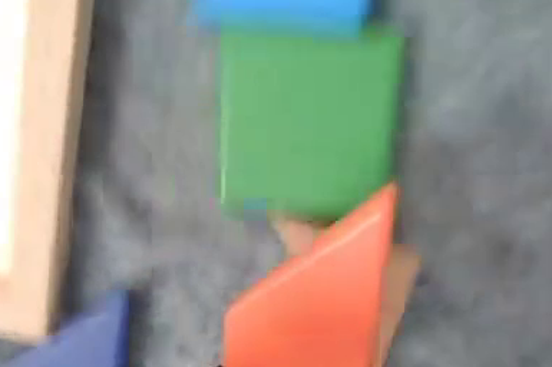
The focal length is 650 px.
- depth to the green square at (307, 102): 0.133 m
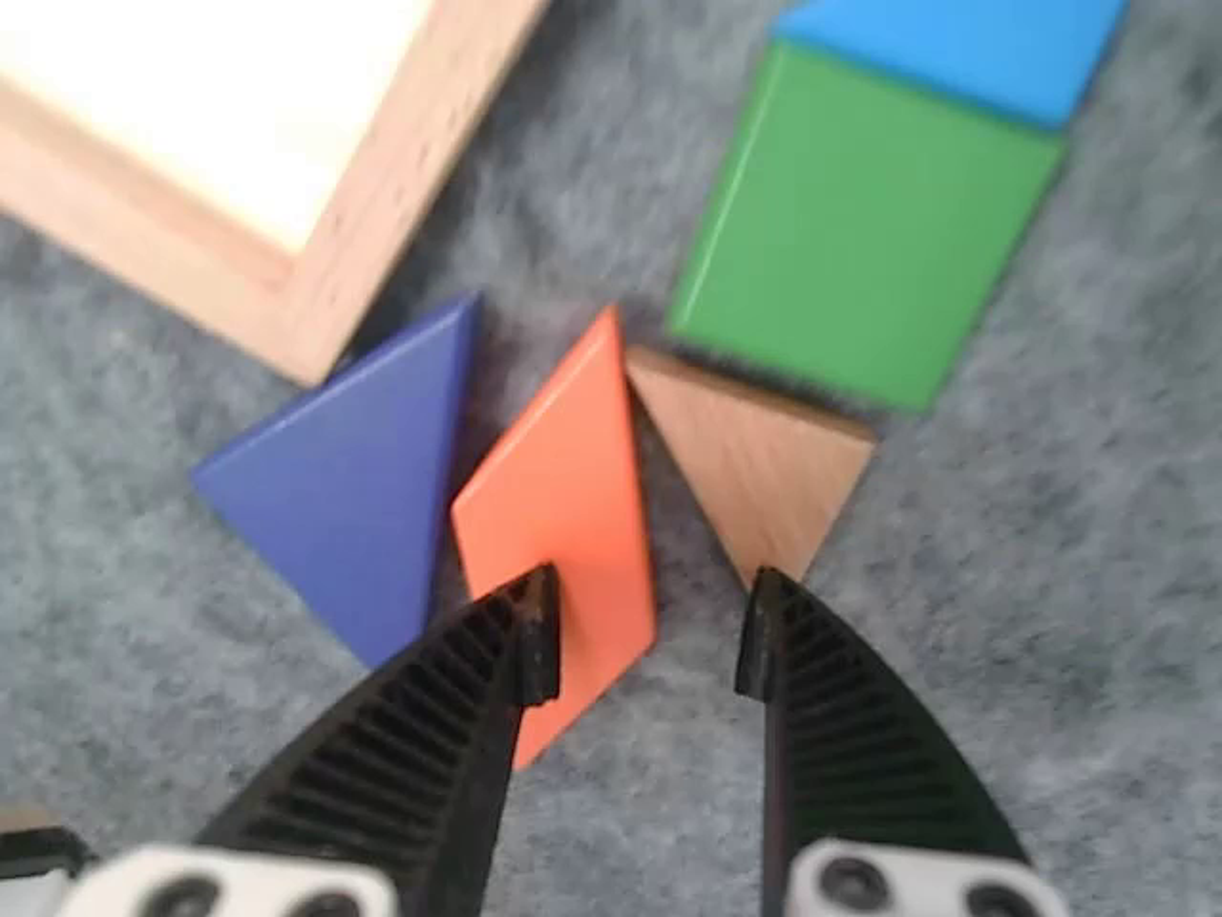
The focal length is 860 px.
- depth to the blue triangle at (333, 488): 0.117 m
